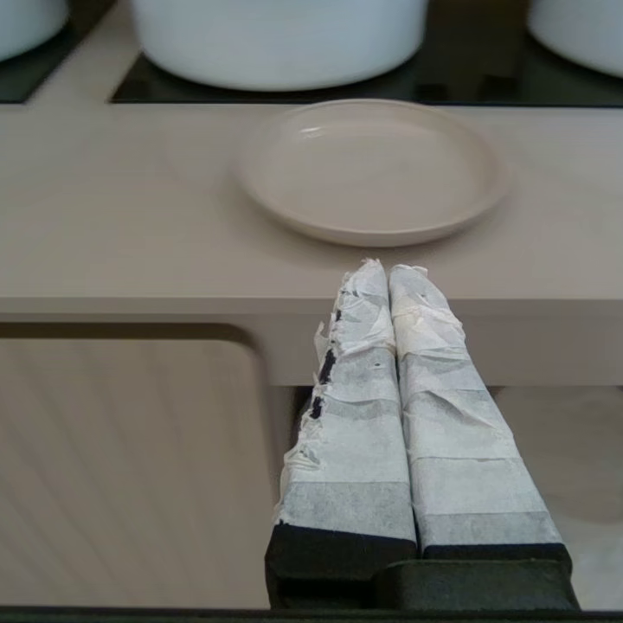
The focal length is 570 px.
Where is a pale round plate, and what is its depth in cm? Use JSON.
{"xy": [371, 171], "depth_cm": 44.5}
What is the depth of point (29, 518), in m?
0.53
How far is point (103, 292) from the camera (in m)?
0.35
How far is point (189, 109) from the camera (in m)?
0.52
